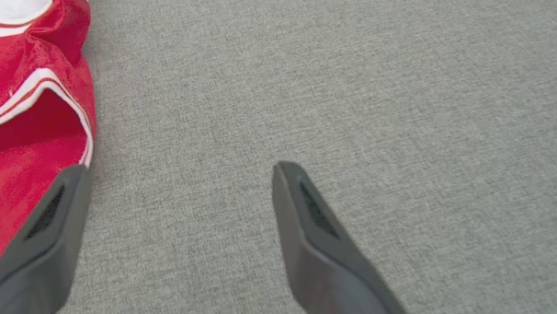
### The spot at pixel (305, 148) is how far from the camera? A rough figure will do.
20 centimeters

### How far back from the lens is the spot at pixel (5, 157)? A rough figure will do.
18 centimeters

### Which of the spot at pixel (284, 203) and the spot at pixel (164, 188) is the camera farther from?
The spot at pixel (164, 188)

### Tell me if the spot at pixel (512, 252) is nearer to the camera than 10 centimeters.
Nope

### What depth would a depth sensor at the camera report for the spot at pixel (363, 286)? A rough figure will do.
8 centimeters

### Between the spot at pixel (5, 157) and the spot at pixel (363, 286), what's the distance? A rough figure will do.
17 centimeters

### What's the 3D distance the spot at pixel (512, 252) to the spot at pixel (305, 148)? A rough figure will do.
8 centimeters

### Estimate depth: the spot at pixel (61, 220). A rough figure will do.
8 centimeters

